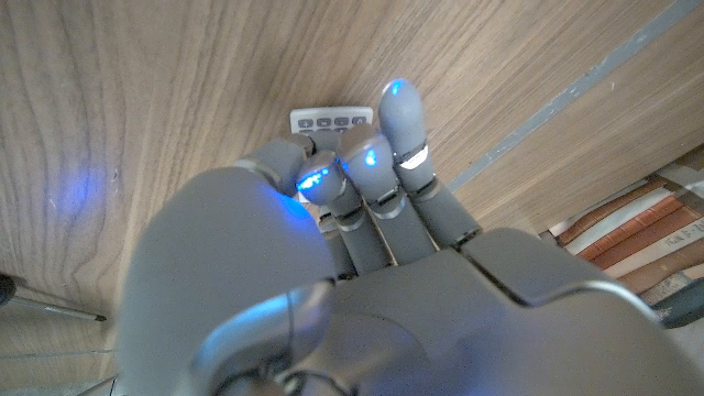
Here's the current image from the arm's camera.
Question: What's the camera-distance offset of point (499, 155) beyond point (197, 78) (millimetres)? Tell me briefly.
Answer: 101 mm, approximately.

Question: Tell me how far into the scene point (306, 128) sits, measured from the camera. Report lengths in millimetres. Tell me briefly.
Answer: That's 164 mm.

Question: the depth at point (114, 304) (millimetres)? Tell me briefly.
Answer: Point (114, 304) sits about 308 mm away.

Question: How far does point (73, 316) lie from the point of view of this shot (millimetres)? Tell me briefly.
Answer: Around 313 mm.

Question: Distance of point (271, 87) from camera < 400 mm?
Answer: yes

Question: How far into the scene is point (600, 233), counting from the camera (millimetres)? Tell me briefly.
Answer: Estimated at 347 mm.

